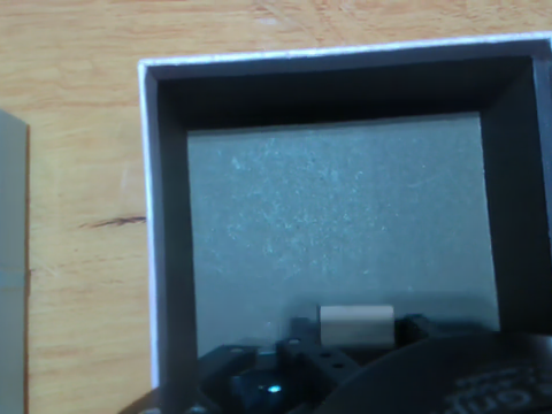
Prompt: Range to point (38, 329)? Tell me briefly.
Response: Roughly 25.1cm from the viewpoint.

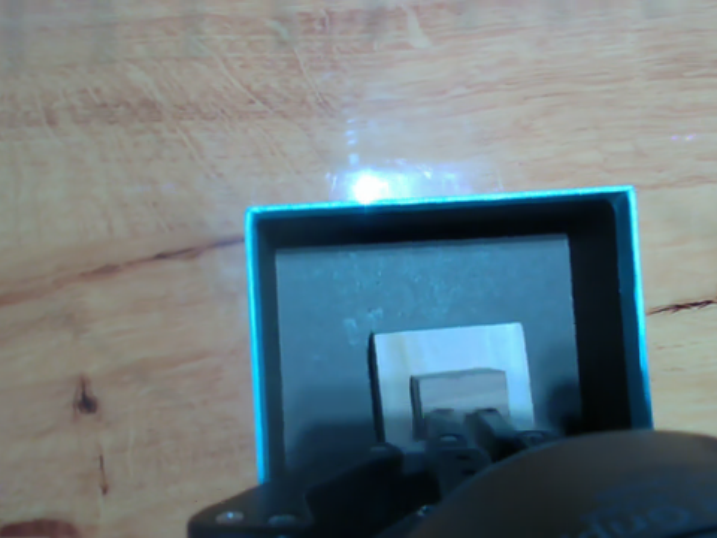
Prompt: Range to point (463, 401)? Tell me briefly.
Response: Roughly 24.4cm from the viewpoint.

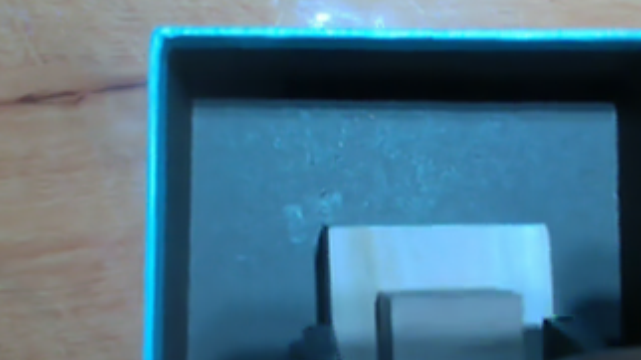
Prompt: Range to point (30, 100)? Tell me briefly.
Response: Roughly 30.2cm from the viewpoint.

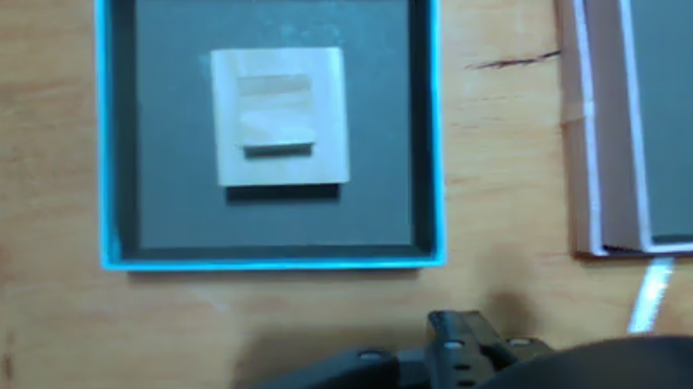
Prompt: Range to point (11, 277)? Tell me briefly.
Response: Roughly 39.8cm from the viewpoint.

